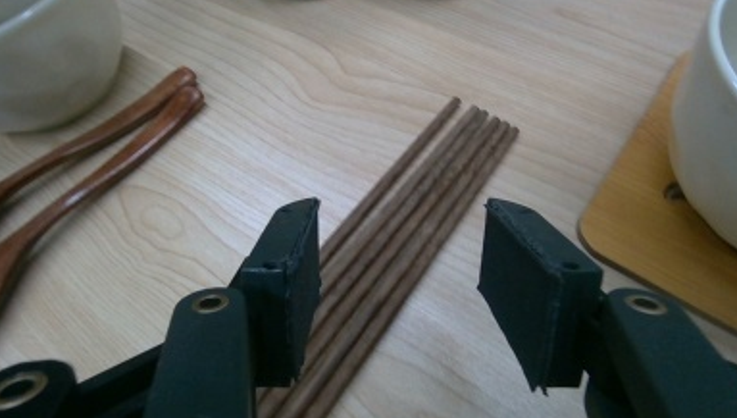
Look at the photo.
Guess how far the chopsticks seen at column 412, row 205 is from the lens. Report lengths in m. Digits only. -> 0.18
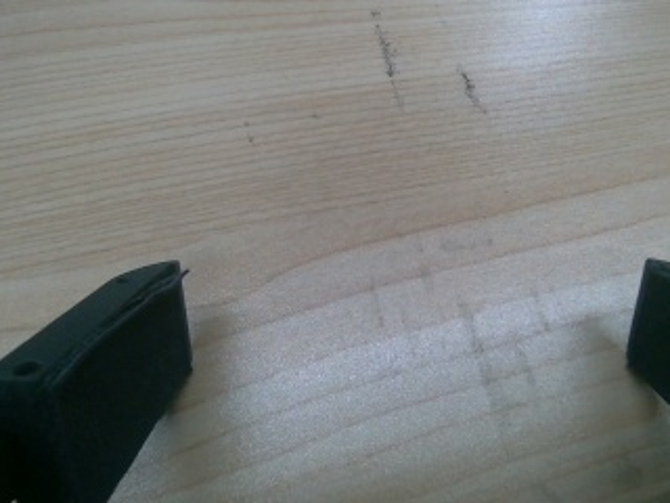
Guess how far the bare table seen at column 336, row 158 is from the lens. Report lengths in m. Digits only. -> 0.12
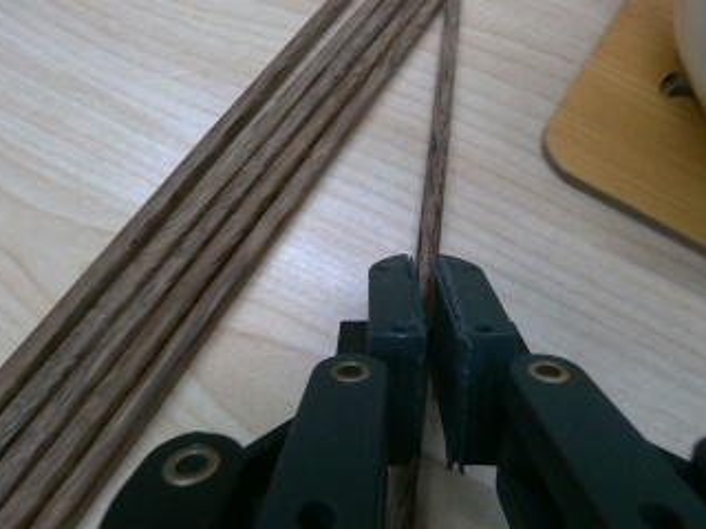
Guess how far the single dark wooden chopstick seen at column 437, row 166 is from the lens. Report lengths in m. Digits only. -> 0.13
